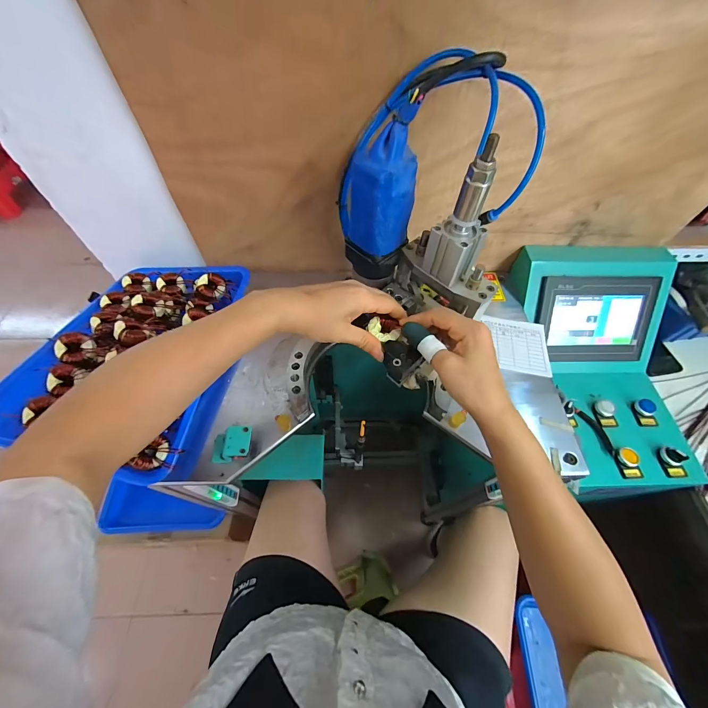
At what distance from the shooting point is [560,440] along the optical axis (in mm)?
414

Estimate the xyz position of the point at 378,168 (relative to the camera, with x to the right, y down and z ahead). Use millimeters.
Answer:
(23, -177, 297)

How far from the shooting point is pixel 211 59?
1.073 feet

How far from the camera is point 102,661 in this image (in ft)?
2.860

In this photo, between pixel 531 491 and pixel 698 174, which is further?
pixel 698 174

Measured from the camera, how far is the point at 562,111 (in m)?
0.371

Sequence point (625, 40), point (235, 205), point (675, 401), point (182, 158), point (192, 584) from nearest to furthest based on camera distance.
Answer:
1. point (625, 40)
2. point (182, 158)
3. point (235, 205)
4. point (675, 401)
5. point (192, 584)

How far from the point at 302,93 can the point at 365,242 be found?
0.571 ft

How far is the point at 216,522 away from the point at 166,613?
638mm

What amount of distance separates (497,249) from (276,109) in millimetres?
399

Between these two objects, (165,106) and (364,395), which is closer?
(165,106)

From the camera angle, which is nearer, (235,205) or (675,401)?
(235,205)

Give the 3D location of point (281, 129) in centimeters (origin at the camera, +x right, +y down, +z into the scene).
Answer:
(-8.8, -27.1, 37.6)

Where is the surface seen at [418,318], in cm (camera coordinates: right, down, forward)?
(6.7, -3.7, 32.4)

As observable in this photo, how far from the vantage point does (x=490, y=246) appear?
1.762 ft

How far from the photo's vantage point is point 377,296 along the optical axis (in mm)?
324

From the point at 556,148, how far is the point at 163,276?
0.593 m

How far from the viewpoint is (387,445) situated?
1.198 metres

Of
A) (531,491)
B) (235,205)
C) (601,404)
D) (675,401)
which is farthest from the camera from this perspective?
(675,401)

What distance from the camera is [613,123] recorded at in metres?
0.388

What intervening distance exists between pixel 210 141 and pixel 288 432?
0.385 meters

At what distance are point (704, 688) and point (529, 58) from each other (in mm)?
1332

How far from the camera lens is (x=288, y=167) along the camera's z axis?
414mm
